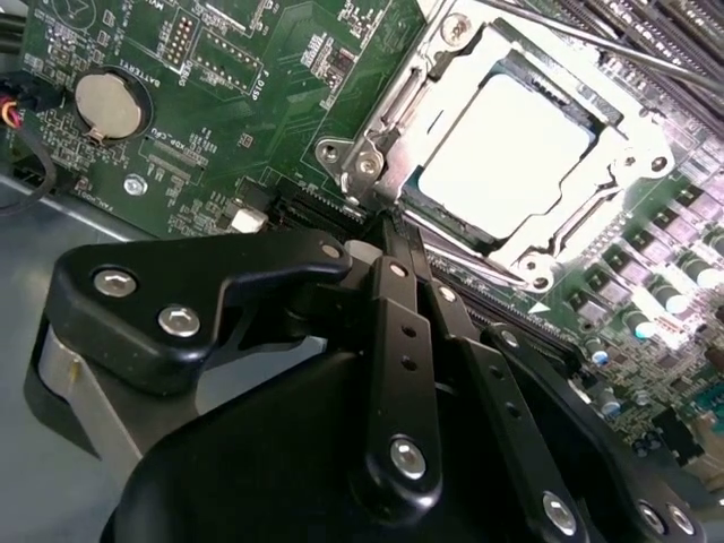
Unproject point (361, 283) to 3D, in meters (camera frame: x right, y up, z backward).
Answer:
(0.000, -0.004, -0.118)

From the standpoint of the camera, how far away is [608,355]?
19.0 cm

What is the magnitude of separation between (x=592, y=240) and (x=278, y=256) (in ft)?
0.39

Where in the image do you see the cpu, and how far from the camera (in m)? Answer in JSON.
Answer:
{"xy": [502, 152], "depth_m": 0.140}

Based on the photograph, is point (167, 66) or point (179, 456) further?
point (167, 66)

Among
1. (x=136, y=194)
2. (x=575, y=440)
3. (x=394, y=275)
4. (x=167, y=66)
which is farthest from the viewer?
(x=136, y=194)

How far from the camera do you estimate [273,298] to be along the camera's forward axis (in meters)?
0.11

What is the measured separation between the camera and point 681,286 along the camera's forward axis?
172 mm

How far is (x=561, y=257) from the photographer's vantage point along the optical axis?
16.8 cm

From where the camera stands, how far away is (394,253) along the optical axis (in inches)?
5.24

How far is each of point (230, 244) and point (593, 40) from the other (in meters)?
0.12

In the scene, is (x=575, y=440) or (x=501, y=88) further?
(x=501, y=88)

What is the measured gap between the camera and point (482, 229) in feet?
0.51

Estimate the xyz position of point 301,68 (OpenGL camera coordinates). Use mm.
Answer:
(-18, 61, -137)

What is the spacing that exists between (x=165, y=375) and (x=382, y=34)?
11.2 cm

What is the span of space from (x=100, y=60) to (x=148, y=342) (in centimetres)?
11.4

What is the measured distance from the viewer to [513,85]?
13.1 centimetres

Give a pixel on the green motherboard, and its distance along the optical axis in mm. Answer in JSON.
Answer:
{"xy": [225, 102], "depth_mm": 143}

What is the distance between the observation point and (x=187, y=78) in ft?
0.46
